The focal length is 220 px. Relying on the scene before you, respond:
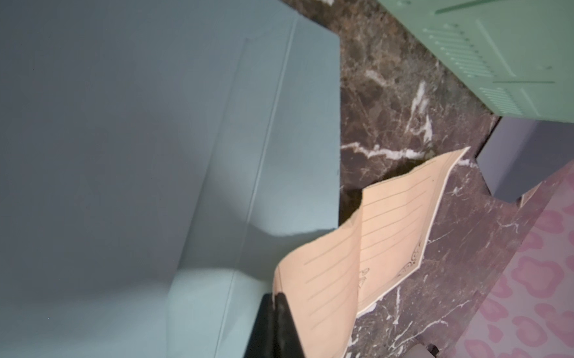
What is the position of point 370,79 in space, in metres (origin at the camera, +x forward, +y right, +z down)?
(0.107, 0.039, -0.045)

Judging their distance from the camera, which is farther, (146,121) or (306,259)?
(306,259)

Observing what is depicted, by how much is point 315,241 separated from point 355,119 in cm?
6.3

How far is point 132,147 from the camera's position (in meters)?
0.063

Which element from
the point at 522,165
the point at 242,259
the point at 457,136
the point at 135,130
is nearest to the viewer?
the point at 135,130

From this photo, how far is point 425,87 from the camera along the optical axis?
0.436ft

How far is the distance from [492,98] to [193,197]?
0.208m

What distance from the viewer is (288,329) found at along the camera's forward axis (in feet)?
0.238

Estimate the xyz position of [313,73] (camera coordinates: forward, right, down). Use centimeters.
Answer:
(8.9, 1.1, -4.0)

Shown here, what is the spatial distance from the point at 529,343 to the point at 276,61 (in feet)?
2.831

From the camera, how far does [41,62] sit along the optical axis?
4.8 cm

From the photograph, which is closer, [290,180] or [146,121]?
[146,121]

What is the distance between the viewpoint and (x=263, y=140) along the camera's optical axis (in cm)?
8.6

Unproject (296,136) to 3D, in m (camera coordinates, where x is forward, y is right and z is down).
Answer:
(0.094, 0.004, -0.017)

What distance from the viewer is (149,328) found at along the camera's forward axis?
0.277 ft

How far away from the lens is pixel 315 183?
10.9 cm

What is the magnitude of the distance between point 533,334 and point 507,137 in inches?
24.98

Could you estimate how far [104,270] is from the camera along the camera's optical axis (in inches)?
2.71

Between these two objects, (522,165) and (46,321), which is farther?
(522,165)

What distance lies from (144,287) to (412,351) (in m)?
0.416

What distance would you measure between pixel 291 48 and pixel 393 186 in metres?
0.107

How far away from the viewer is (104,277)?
69 mm

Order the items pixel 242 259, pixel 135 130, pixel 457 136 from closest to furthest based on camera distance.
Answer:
pixel 135 130, pixel 242 259, pixel 457 136
